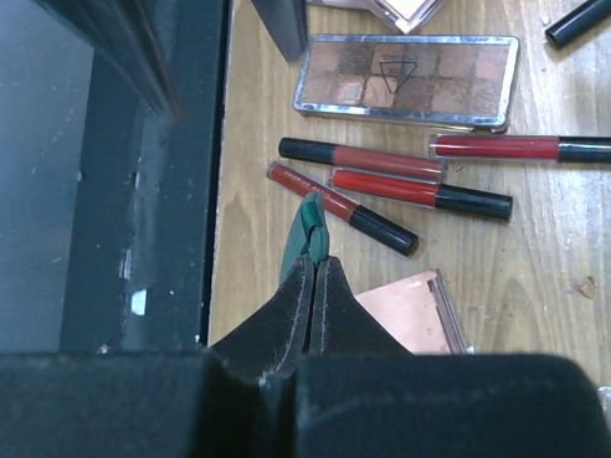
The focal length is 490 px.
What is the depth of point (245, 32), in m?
0.345
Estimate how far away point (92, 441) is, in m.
0.031
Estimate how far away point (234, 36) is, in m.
0.348
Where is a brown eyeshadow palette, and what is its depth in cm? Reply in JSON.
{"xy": [432, 81], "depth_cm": 27.3}
